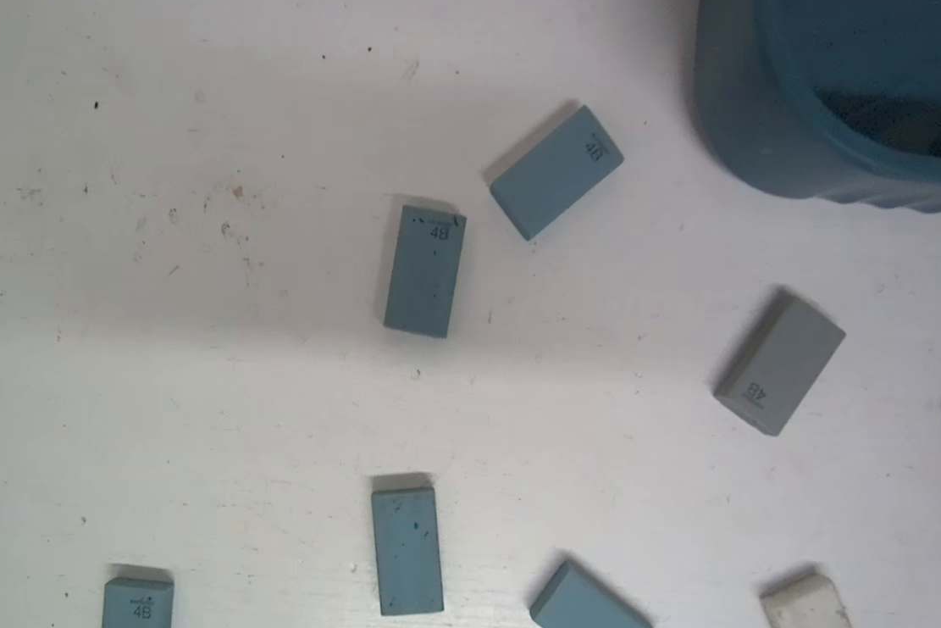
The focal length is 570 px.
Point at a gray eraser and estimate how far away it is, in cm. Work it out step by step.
Pixel: (793, 343)
Endpoints: (742, 418), (815, 310)
Span in the image = √((815 - 742)² + (418 - 310)²) = 130 px
Actual span ≈ 4.6 cm
Distance = focal length · actual span / span in the image = 570 · 4.6 / 130 = 20.2 cm
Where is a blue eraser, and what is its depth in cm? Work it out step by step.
Pixel: (572, 160)
Endpoints: (507, 215), (604, 131)
Span in the image = √((604 - 507)² + (215 - 131)²) = 128 px
Actual span ≈ 4.6 cm
Distance = focal length · actual span / span in the image = 570 · 4.6 / 128 = 20.5 cm
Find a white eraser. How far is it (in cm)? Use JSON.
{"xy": [805, 608], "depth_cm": 21.4}
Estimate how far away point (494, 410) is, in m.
0.23
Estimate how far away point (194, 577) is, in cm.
23.0
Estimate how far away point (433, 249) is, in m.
0.21
